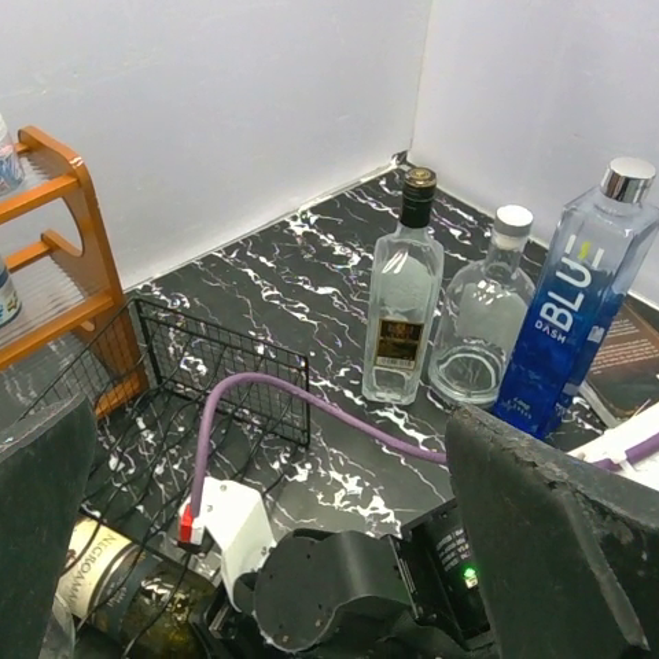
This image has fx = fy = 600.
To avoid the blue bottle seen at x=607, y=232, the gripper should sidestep left.
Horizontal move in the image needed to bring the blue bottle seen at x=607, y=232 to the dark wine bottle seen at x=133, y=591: left.
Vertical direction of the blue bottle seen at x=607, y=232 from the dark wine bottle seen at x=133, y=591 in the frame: up
